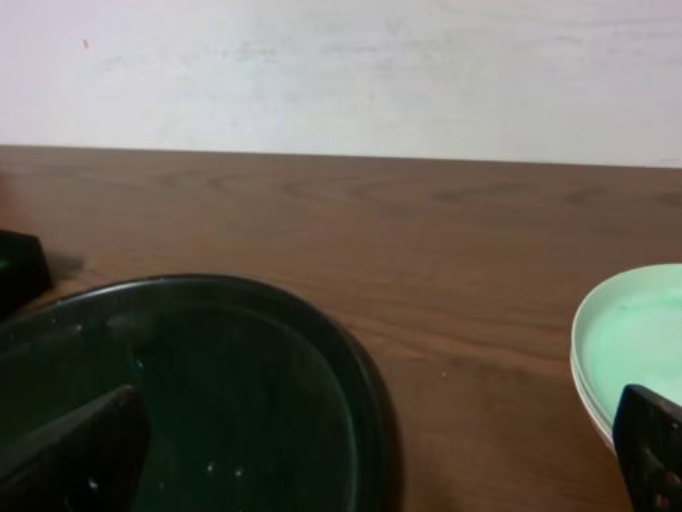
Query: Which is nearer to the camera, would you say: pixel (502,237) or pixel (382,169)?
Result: pixel (502,237)
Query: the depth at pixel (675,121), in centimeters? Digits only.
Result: 46.8
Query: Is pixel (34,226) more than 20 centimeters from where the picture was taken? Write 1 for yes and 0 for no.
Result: 1
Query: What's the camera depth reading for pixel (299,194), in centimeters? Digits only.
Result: 55.6
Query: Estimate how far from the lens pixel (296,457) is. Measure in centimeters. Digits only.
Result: 26.6
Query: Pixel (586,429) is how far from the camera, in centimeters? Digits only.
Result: 25.3
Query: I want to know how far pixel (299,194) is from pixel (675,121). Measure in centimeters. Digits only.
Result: 41.3
